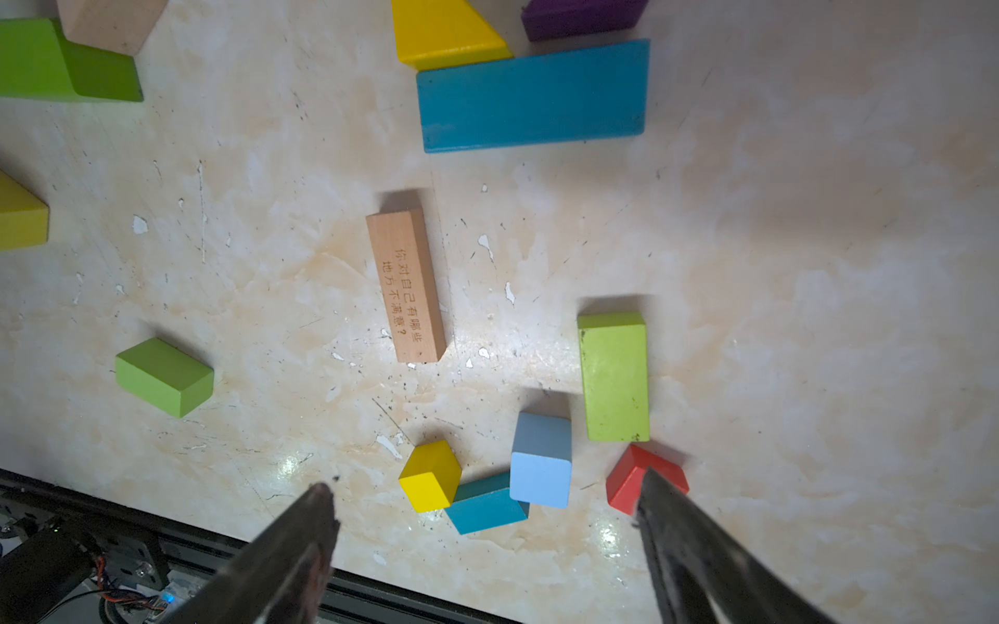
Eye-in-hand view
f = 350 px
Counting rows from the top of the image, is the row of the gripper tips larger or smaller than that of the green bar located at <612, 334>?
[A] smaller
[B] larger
B
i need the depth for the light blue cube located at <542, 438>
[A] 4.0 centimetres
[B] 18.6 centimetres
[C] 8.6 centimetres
B
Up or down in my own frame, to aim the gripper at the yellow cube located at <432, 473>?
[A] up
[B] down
B
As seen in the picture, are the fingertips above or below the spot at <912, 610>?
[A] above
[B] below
A
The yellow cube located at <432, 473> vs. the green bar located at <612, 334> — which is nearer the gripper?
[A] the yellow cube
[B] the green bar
B
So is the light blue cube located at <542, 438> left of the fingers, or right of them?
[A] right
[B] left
A
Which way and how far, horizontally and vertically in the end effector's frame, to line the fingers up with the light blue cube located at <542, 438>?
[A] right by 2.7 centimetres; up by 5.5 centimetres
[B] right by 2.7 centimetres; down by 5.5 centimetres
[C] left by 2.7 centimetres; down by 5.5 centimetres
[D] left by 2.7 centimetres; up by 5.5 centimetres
B
